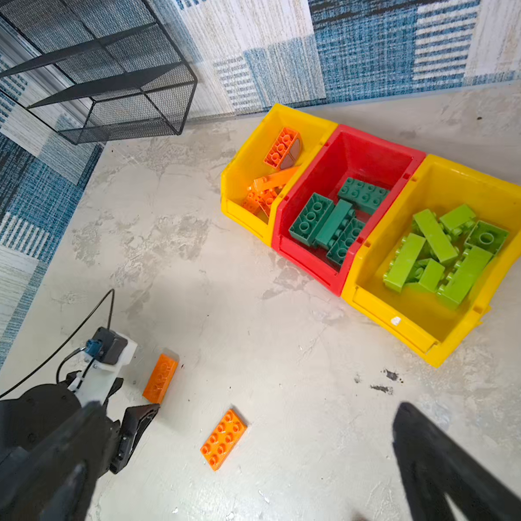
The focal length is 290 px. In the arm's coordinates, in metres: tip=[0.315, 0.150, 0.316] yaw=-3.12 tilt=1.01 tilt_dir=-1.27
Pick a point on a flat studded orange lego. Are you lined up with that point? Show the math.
Flat studded orange lego: pixel (223, 438)
Where the gripper would land if lowered vertically: (352, 419)
Offset right in the image ≈ -0.162 m
Offset up in the image ≈ -0.017 m
Image right, in the arm's axes = (cos(yaw), sin(yaw)) = (cos(-3.12), sin(-3.12)) = (-1.000, -0.022)
Image up, in the arm's axes = (-sin(yaw), cos(yaw)) = (0.022, -1.000)
Move = offset right × image right + offset up × image up = -0.162 × (-1.000, -0.022) + (-0.017) × (0.022, -1.000) = (0.162, 0.021) m
Target = tip + move = (0.315, 0.150) + (0.162, 0.021) = (0.477, 0.171) m
Length of the move = √(0.162² + 0.021²) = 0.163 m
Lined up (within 0.02 m)? 0.163 ≥ 0.02, so no
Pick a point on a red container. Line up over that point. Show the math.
Red container: pixel (374, 140)
Where the gripper would land if lowered vertically: (352, 419)
Offset right in the image ≈ 0.085 m
Offset up in the image ≈ 0.291 m
Image right, in the arm's axes = (cos(yaw), sin(yaw)) = (cos(-3.12), sin(-3.12)) = (-1.000, -0.022)
Image up, in the arm's axes = (-sin(yaw), cos(yaw)) = (0.022, -1.000)
Move = offset right × image right + offset up × image up = 0.085 × (-1.000, -0.022) + 0.291 × (0.022, -1.000) = (-0.079, -0.293) m
Target = tip + move = (0.315, 0.150) + (-0.079, -0.293) = (0.236, -0.143) m
Length of the move = √((-0.079)² + (-0.293)²) = 0.303 m
Lined up already (within 0.02 m)? 0.303 ≥ 0.02, so no
